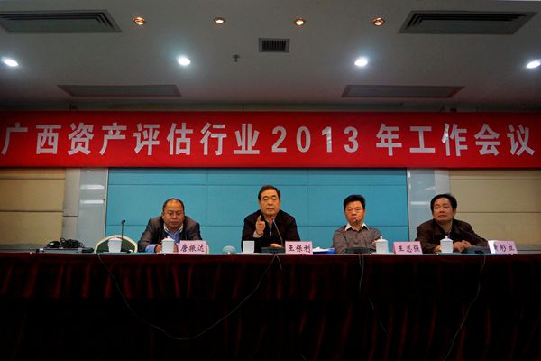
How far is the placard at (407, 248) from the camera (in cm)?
298.7
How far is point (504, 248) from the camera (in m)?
2.957
